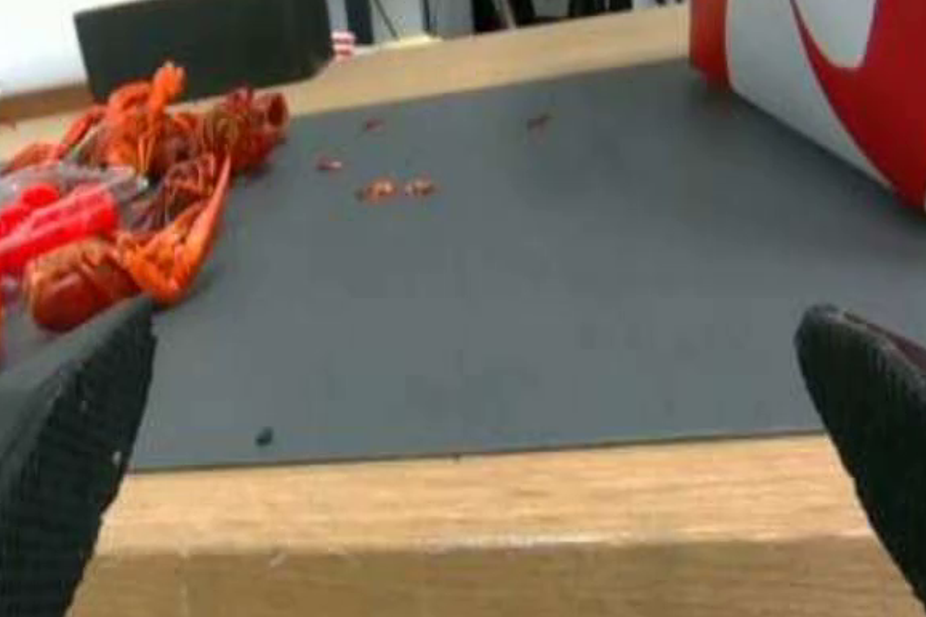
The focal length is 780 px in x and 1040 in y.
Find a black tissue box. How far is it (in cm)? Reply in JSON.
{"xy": [258, 31], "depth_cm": 75.1}
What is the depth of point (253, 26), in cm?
75.0
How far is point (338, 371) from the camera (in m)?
0.27
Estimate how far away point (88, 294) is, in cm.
31.4
